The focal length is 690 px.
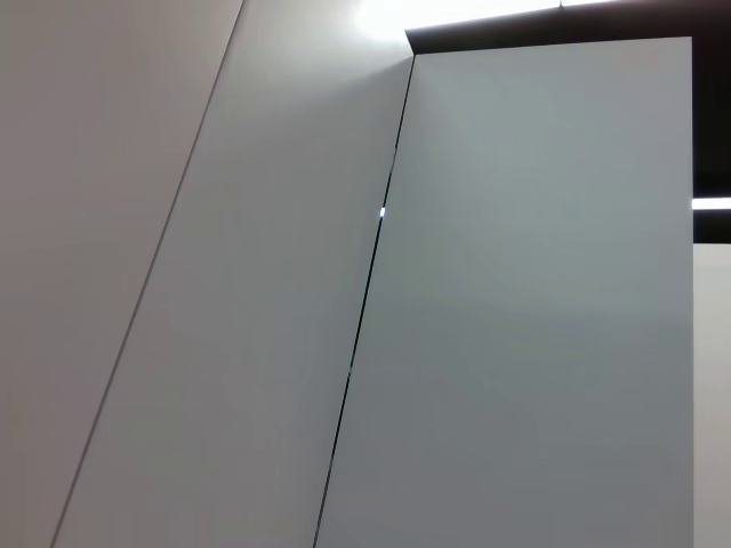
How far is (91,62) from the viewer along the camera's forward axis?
0.467m

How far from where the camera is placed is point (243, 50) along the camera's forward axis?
2.118 feet

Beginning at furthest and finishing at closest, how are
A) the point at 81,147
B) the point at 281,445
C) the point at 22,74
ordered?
the point at 281,445, the point at 81,147, the point at 22,74

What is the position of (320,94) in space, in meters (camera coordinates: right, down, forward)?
(-0.043, -0.212, 0.808)

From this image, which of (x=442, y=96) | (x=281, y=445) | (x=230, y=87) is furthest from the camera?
(x=442, y=96)

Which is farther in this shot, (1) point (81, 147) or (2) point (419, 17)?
(2) point (419, 17)

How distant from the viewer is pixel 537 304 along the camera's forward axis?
0.877m

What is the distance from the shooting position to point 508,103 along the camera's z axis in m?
1.042

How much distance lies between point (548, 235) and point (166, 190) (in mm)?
547

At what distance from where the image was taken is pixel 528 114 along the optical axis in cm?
102.0

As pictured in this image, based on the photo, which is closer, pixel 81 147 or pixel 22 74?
pixel 22 74

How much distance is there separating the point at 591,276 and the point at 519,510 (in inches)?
11.79

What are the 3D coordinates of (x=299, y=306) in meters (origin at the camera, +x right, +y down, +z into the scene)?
(-0.064, 0.033, 0.773)

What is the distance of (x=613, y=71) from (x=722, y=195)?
3.397m

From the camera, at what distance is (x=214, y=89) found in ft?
1.975

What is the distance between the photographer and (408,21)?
3.330 metres

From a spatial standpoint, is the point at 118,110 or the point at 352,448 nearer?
the point at 118,110

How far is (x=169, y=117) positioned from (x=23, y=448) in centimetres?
26.4

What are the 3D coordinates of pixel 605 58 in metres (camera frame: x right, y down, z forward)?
(0.360, -0.317, 1.019)

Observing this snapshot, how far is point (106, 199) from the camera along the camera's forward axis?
48.3 centimetres

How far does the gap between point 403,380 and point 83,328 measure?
0.496 m

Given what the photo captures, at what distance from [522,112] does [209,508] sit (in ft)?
2.335

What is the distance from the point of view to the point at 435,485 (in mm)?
810
